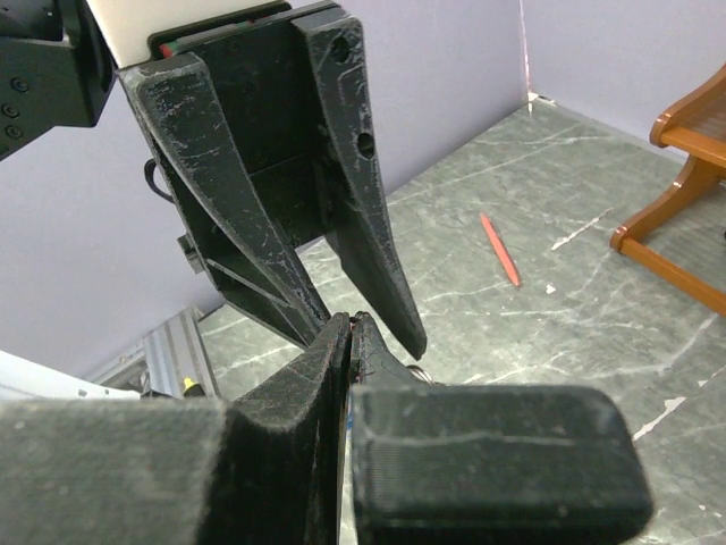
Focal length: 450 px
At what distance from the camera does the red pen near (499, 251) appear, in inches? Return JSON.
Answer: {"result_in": 24.2}
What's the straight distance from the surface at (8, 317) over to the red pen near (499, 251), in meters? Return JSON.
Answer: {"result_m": 0.692}
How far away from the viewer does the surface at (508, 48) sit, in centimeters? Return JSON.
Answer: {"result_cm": 76.9}
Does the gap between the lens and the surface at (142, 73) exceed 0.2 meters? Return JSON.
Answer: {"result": false}
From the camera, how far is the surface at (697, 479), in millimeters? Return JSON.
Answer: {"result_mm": 391}
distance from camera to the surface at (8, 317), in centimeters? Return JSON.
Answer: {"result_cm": 61.9}
